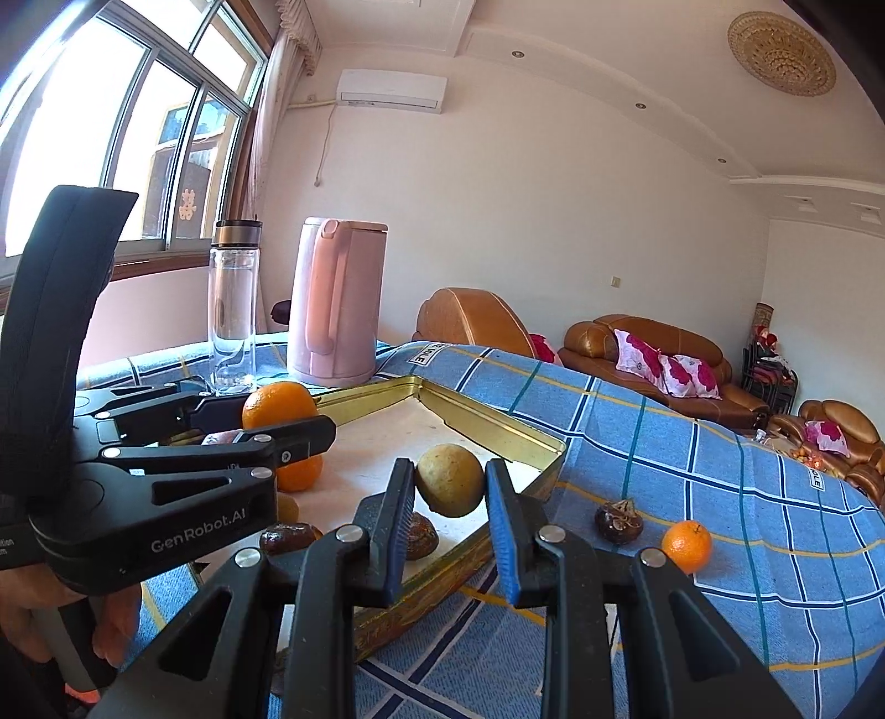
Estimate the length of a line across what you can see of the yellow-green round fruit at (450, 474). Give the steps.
Physical span ≈ 2.6 cm
Opposite edges: (450, 443), (450, 517)
Span in pixels = 517 - 443 = 74 px
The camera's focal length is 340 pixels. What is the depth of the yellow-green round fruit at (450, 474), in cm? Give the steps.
Distance from the camera = focal length * physical span / span in pixels = 340 * 2.6 / 74 = 11.9 cm
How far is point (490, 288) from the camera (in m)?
2.51
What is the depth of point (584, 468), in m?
0.32
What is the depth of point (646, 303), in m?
2.67
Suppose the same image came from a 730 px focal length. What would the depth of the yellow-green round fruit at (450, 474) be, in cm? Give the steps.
Distance from the camera = focal length * physical span / span in pixels = 730 * 2.6 / 74 = 25.6 cm
